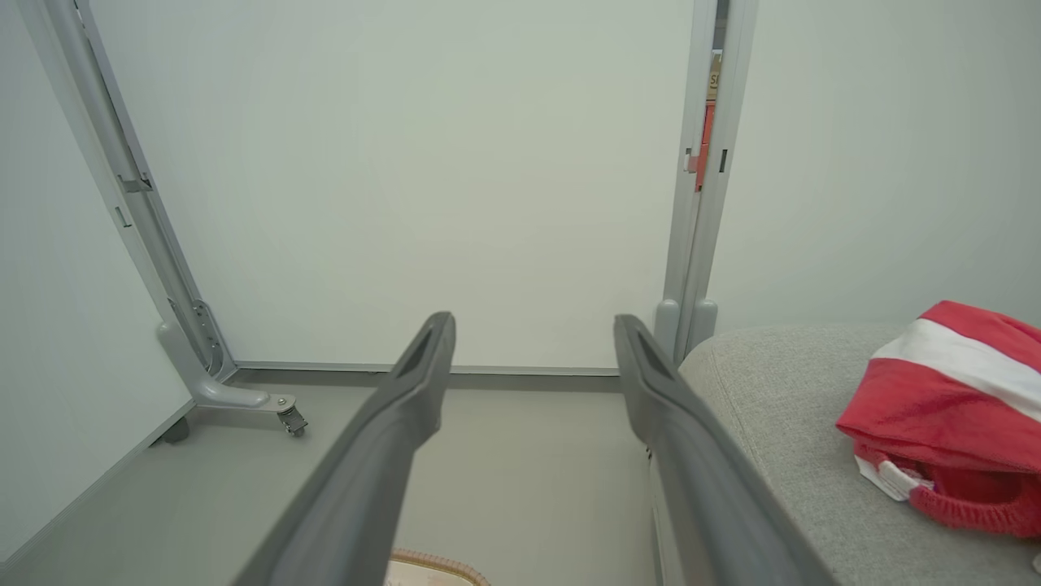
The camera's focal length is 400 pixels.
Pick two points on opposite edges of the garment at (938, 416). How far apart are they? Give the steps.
Real span ≈ 13.3 cm
Opposite edges: (938, 303), (938, 521)
Span in the image = 521 - 303 = 218 px
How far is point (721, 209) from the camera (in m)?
0.651
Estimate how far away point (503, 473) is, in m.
0.690
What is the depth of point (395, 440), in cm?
7.4
